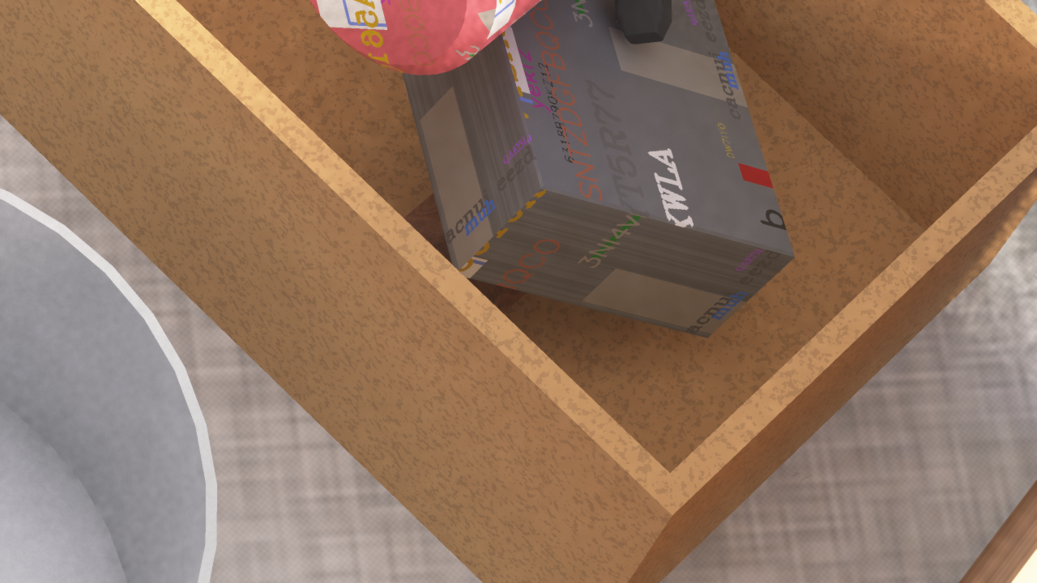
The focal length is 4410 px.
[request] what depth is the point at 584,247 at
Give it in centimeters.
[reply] It's about 127cm away.
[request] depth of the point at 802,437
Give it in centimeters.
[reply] About 133cm from the camera.
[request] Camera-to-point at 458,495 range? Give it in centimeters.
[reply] 128cm.
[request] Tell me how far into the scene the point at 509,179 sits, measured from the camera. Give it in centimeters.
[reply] 126cm or so.
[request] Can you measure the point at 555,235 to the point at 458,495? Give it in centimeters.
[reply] Looks like 8cm.
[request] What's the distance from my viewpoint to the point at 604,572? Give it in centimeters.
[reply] Estimated at 124cm.
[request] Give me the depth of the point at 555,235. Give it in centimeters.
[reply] It's about 127cm away.
